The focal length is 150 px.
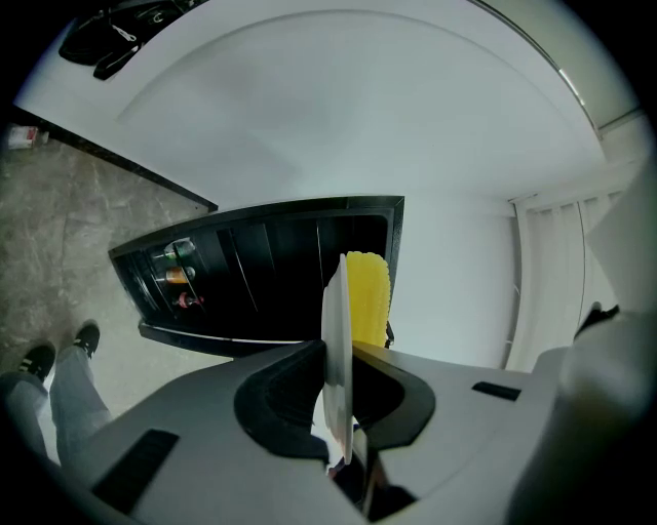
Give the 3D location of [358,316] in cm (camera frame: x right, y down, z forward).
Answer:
(2.3, 4.4, 12.1)

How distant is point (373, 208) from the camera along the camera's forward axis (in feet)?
0.906

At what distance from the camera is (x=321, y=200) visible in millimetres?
265

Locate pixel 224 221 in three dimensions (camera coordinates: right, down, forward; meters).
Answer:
(-0.219, -0.083, 0.278)

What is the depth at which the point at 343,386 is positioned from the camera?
7.8 centimetres

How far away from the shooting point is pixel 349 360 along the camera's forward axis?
0.083m

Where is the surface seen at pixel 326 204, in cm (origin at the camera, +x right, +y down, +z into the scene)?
(-0.6, -10.4, 26.9)

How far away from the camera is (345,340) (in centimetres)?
8.8

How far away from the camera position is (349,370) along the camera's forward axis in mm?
81

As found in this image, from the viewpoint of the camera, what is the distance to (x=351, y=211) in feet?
0.911

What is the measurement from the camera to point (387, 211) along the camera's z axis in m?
0.277

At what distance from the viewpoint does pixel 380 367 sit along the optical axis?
6.6 centimetres
